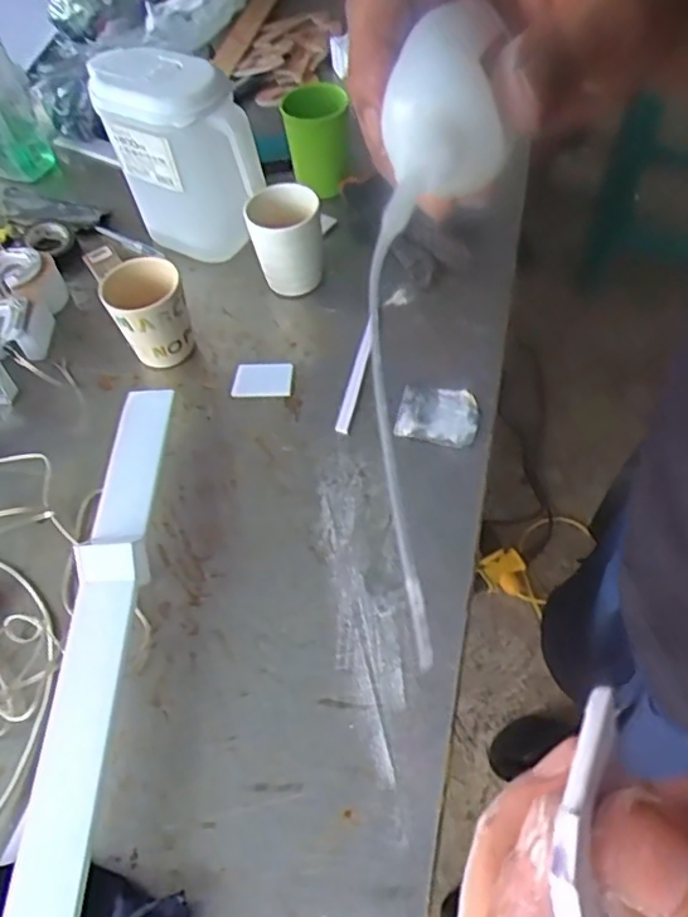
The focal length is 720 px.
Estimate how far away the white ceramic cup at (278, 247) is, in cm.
73.5
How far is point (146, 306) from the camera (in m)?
0.66
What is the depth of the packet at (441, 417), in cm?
64.6
